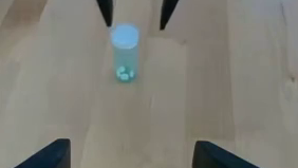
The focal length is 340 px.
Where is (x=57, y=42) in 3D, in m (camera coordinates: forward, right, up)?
(0.404, -0.111, 0.050)

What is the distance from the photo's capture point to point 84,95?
359mm

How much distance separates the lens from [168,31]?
0.424 metres

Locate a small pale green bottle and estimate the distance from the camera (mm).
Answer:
(124, 55), 335 mm

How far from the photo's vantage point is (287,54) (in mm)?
409

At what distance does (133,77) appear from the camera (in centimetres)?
37.3

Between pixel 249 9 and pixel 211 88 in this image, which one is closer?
pixel 211 88

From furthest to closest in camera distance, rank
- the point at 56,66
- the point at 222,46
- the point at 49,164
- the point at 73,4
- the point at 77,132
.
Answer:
the point at 73,4 → the point at 222,46 → the point at 56,66 → the point at 77,132 → the point at 49,164

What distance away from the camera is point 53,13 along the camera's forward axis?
17.18 inches

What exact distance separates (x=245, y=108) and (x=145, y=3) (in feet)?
0.623

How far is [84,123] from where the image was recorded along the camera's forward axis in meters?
0.338

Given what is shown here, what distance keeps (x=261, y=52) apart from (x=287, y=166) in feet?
0.457

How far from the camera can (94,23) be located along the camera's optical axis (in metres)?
0.427

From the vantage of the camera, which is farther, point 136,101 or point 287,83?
point 287,83

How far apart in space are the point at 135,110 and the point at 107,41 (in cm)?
10.3

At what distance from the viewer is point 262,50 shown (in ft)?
1.349

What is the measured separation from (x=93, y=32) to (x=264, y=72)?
0.659 feet

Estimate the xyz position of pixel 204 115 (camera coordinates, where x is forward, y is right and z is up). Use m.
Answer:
(0.352, 0.054, -0.032)
